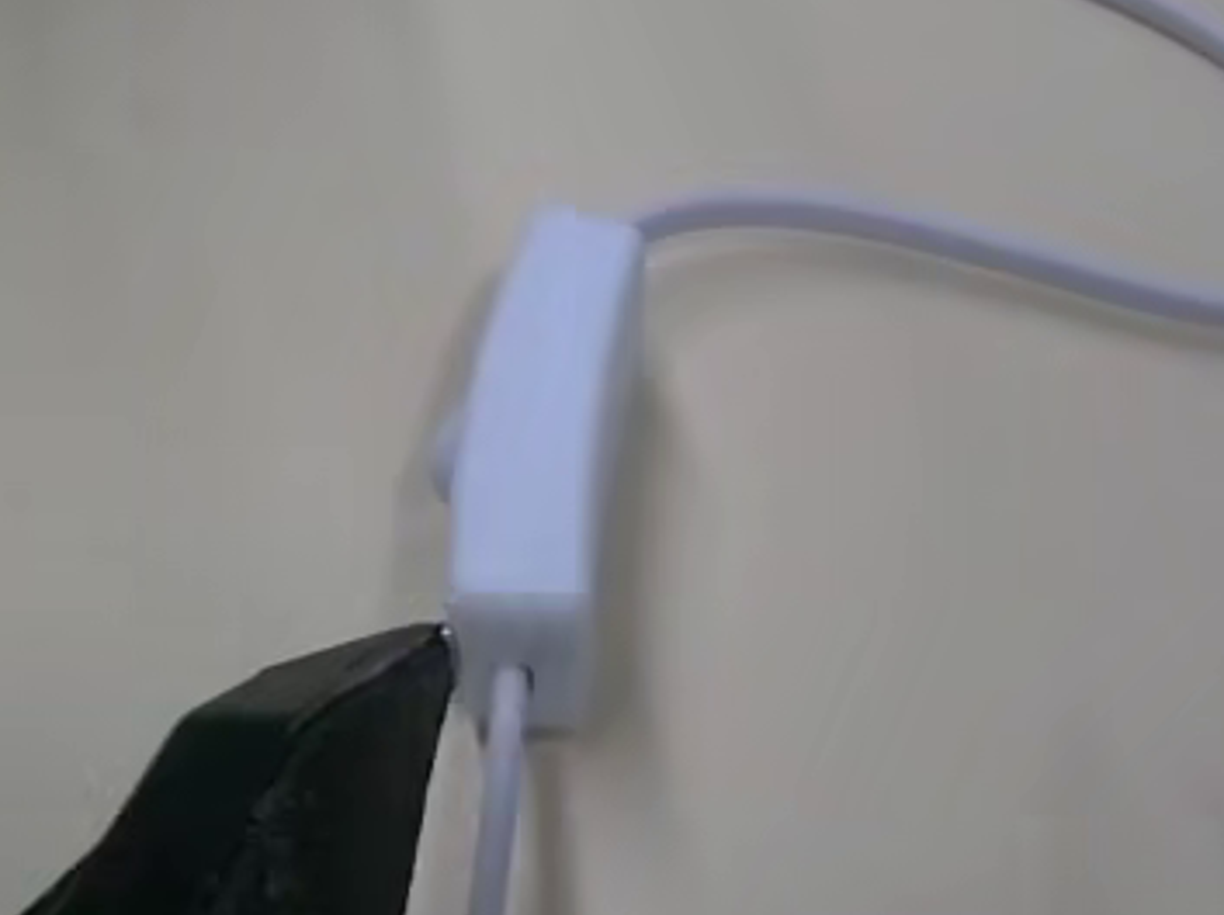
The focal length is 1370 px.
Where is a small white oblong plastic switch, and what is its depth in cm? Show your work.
Pixel: (556, 365)
Opposite edges: (459, 454), (617, 477)
Size in the image = √((617 − 459)² + (477 − 454)²) = 160 px
Real size ≈ 1.7 cm
Distance from the camera = focal length × real size / size in the image = 1370 × 1.7 / 160 = 14.6 cm
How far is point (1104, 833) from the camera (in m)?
0.156
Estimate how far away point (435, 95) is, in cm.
21.0
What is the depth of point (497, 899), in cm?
13.7
